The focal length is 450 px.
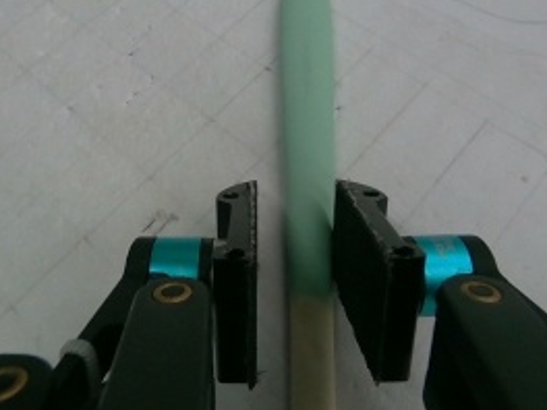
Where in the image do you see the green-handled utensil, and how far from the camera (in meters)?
(305, 112), 0.126 meters

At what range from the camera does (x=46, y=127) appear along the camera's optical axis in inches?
5.03

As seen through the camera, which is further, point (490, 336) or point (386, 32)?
point (386, 32)

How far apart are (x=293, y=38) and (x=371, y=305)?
92mm

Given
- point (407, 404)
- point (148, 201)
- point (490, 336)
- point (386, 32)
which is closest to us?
point (490, 336)

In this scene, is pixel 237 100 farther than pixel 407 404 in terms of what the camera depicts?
Yes

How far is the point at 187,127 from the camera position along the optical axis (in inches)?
4.97

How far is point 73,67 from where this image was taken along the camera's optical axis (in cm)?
13.7

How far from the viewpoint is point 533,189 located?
0.379 ft

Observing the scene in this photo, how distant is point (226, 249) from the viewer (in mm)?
71

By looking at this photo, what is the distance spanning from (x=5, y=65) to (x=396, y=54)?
0.399 ft

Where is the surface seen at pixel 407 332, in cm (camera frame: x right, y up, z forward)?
(2.1, -2.1, 7.4)

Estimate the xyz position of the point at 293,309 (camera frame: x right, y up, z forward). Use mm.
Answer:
(4, -23, 100)

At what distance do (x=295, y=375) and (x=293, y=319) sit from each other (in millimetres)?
12

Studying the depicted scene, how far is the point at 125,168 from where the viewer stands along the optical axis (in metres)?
0.121

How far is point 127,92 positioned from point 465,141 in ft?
0.316

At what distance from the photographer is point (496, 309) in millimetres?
64

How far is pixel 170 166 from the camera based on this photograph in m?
0.121
